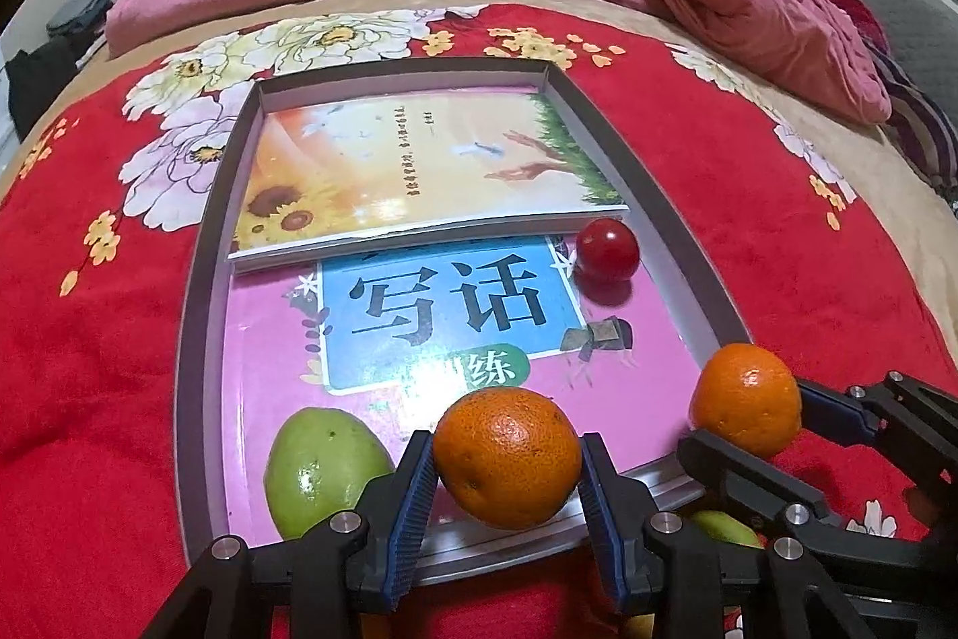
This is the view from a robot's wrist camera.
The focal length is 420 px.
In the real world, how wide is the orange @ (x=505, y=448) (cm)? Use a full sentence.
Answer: The true width of the orange @ (x=505, y=448) is 4.0 cm.
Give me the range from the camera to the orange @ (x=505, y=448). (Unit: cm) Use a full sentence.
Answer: The distance from the camera to the orange @ (x=505, y=448) is 9.9 cm.
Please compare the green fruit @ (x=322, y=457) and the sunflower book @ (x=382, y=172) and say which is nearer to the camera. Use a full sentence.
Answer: Of the sunflower book @ (x=382, y=172) and the green fruit @ (x=322, y=457), the one nearer the lens is the green fruit.
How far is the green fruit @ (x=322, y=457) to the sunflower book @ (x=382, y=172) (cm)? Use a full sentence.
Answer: Going straight from the green fruit @ (x=322, y=457) to the sunflower book @ (x=382, y=172) covers 15.8 cm.
